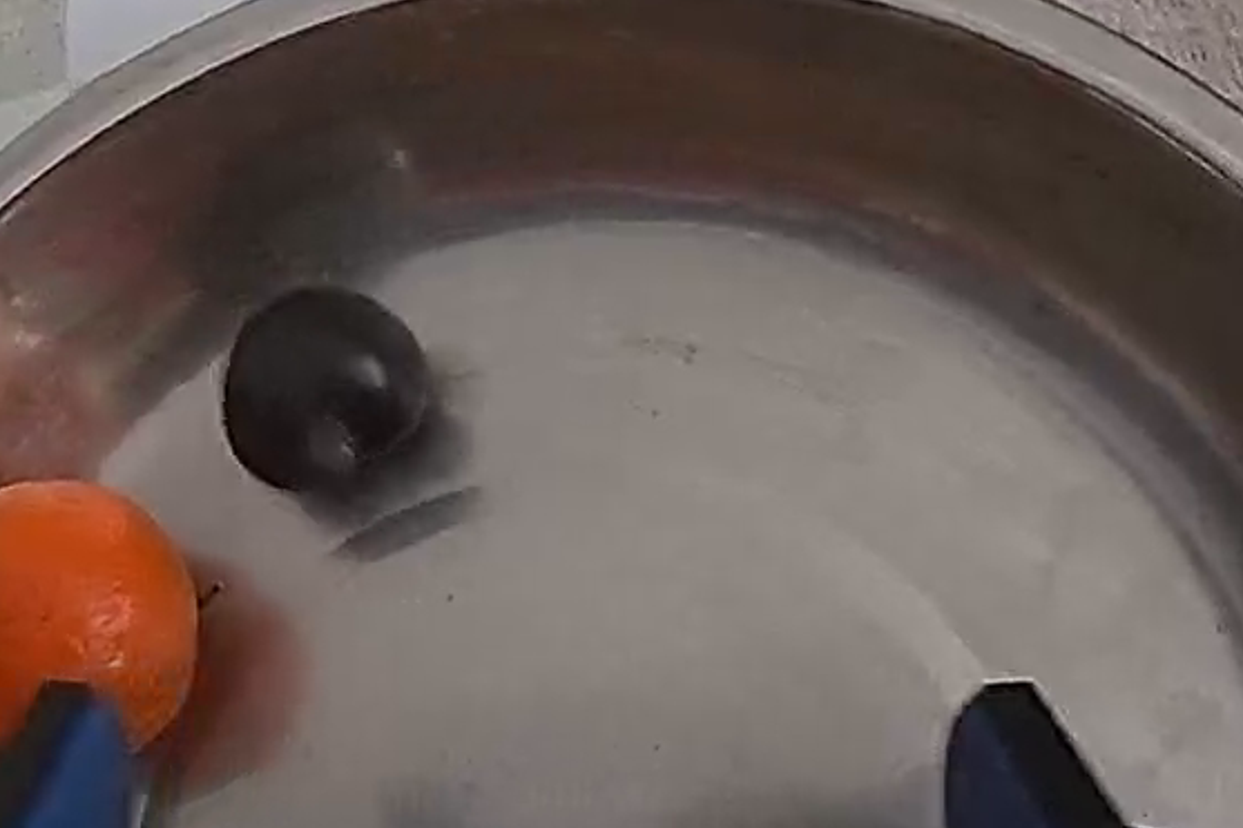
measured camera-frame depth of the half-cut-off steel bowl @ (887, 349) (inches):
6.7
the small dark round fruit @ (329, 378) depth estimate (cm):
16.5
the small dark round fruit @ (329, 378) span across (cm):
2.6
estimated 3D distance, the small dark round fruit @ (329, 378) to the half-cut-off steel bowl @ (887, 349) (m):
0.070
